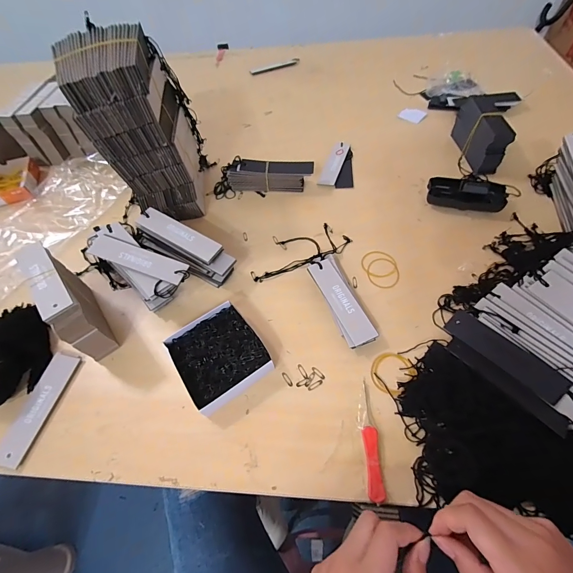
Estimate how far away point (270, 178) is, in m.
0.53
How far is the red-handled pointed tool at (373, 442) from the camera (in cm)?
32.8
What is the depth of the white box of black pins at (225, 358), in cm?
38.1
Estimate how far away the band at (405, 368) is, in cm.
36.2
